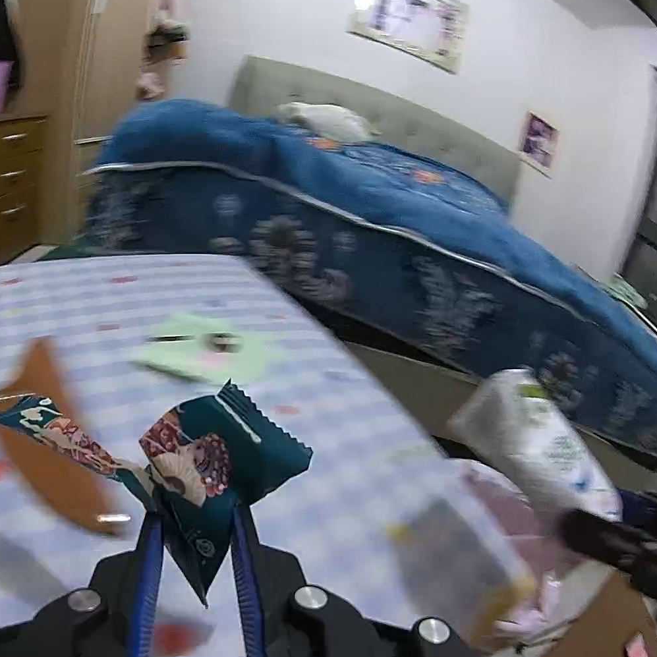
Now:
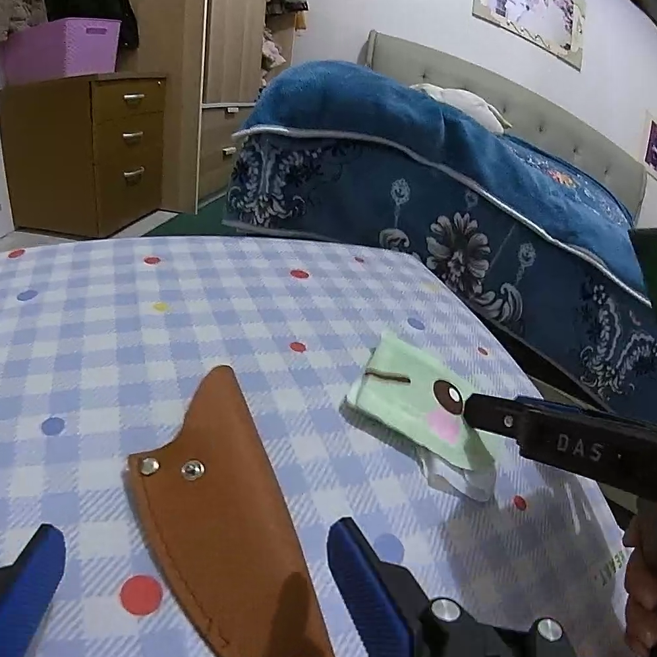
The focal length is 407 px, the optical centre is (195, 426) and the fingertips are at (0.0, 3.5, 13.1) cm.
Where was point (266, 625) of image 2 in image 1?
[62, 477]
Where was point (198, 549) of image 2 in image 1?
[22, 440]
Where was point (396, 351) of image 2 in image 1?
[184, 321]
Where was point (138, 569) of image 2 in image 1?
out of view
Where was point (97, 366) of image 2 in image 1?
out of view
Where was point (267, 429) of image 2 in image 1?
[78, 376]
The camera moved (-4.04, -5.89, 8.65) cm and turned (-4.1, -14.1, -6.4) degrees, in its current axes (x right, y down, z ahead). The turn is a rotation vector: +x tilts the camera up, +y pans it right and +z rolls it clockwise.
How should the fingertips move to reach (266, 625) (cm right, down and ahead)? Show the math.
Same point in image 1: (62, 477)
Lens distortion: too large to triangulate
Estimated depth ≈ 12.0 cm
Right of the camera ≈ 2.3 cm
Down from the camera ≈ 6.5 cm
Offset = (right, down, depth) − fingertips = (2.3, 6.5, 12.0) − (0.0, 3.5, 13.1) = (2.3, 3.0, -1.1) cm
Between the fingers? no
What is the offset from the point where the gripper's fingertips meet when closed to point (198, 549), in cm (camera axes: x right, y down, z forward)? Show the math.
Same point in image 1: (22, 440)
Lens distortion: small
Corrected for the turn = (22, 440) rotated by (4.1, 14.1, 6.4) degrees = (132, 398)
Parallax in y = 398 − 549 = -151 px
Pixels from centre = 398 − 426 = -28 px
Depth = (focal length × move down − pixels from centre × move ahead) / parallax = (407 × (-5.89) − (-28) × 8.65) / (-151) = (-2397.23 − (-242.2)) / (-151) = -2155.03 / (-151) = 14.3 cm
Right of the camera = (x − centre x) × depth / focal length = (198 − 195) × 14.3 / 407 = 0.1 cm
Down from the camera = (y − centre y) × depth / focal length = (549 − 426) × 14.3 / 407 = 4.3 cm
Offset = (right, down, depth) − fingertips = (0.1, 4.3, 14.3) − (0.0, 3.5, 13.1) = (0.1, 0.8, 1.2) cm
Between the fingers? maybe
